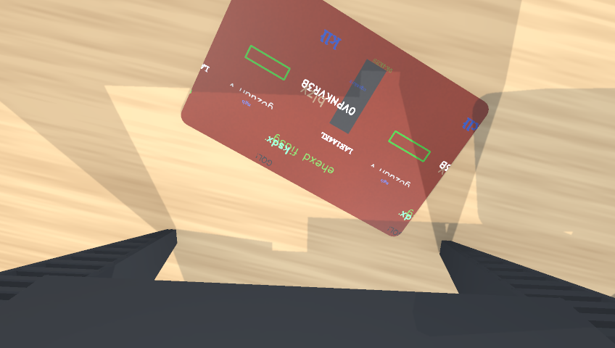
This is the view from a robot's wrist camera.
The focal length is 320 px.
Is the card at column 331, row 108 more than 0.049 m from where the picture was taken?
Yes

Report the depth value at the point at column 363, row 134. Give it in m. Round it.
0.11 m

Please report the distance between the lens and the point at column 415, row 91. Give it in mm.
102 mm

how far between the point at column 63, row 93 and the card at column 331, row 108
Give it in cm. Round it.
9 cm

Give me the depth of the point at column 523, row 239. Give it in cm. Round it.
12 cm

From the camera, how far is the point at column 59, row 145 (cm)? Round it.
11 cm

